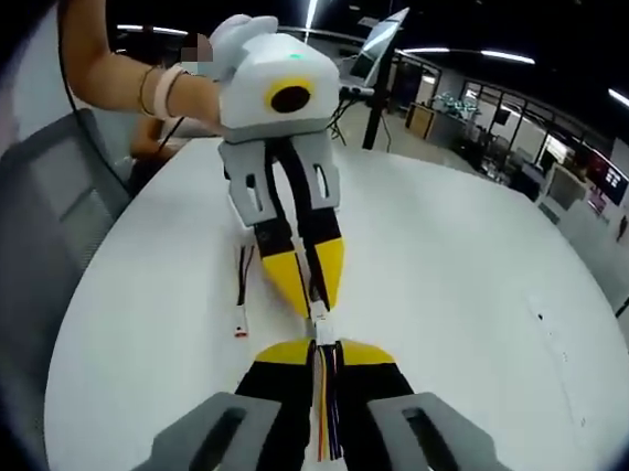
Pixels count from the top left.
<question>Would the point at 391,213 be farther from the viewpoint than the point at 196,98?
A) No B) Yes</question>
<answer>B) Yes</answer>
<question>Would the point at 150,225 be farther from the viewpoint than the point at 455,120?
A) Yes B) No</question>
<answer>B) No</answer>
<question>Would the point at 129,243 be farther from the viewpoint than the point at 422,150?
A) Yes B) No</question>
<answer>B) No</answer>
<question>I'd like the distance from the camera to the point at 349,237.
A) 10.8 inches B) 22.3 inches</question>
<answer>A) 10.8 inches</answer>
<question>Taking depth into account, what's the distance between the point at 129,243 and the point at 349,237?
A) 27.8 inches B) 17.1 inches C) 10.5 inches</question>
<answer>C) 10.5 inches</answer>
<question>How far from the point at 422,150 is the point at 391,213?
A) 144.6 inches B) 70.7 inches C) 34.6 inches D) 295.7 inches</question>
<answer>A) 144.6 inches</answer>
